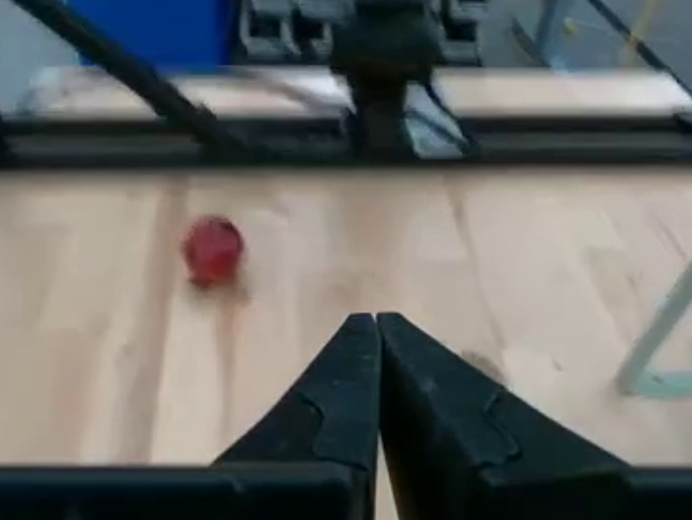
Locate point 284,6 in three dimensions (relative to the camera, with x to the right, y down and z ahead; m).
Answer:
(-0.207, -0.844, 2.006)

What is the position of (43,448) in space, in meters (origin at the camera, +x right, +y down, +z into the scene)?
(-0.182, 0.112, 0.364)

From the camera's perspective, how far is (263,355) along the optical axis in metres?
0.423

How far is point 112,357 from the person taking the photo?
0.411 meters

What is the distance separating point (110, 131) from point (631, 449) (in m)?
0.494

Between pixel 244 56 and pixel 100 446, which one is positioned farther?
pixel 244 56

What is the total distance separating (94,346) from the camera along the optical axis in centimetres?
41.6

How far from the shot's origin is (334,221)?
1.718 ft

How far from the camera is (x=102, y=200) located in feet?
1.704

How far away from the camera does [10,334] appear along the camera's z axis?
0.417 meters

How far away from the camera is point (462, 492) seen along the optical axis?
0.062 m

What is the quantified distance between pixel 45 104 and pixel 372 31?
0.335m

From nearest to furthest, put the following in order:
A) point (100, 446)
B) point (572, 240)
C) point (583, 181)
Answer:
1. point (100, 446)
2. point (572, 240)
3. point (583, 181)

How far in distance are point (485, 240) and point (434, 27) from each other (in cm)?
18.0

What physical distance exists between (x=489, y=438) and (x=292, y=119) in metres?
0.554

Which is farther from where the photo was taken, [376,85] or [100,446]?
[376,85]

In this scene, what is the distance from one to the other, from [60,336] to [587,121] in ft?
1.732

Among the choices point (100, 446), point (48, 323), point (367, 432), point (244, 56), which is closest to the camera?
point (367, 432)

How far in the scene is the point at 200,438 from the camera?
1.237 feet

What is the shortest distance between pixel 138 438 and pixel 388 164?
33.0cm

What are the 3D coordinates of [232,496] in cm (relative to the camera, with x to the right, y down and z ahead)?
(-0.6, 1.3, 3.4)

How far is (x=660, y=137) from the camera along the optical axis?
63.1 cm

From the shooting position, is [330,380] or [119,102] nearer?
[330,380]
